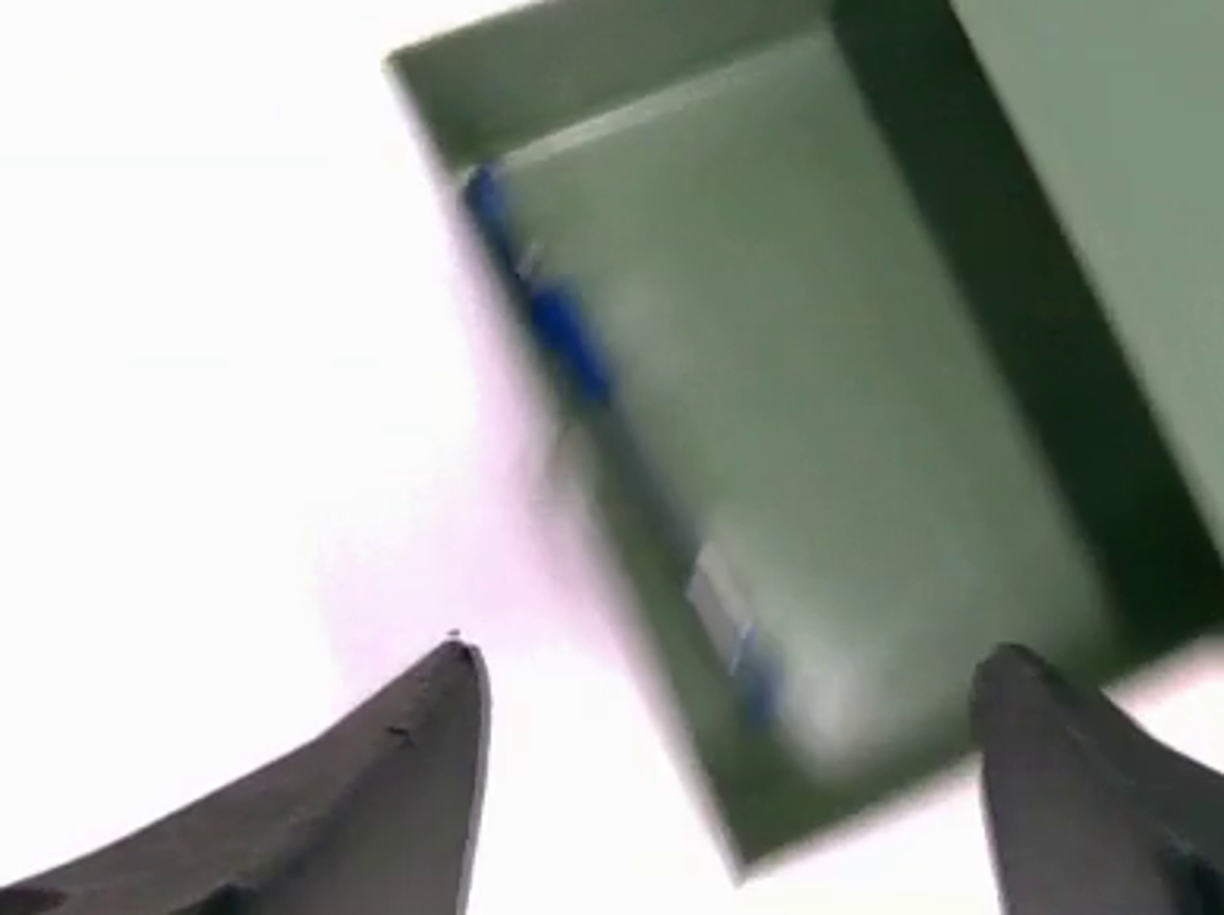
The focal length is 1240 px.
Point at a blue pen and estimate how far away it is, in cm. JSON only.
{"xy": [555, 316], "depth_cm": 30.1}
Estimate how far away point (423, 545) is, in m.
0.44
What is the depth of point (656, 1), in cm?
28.9
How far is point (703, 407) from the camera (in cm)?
30.9
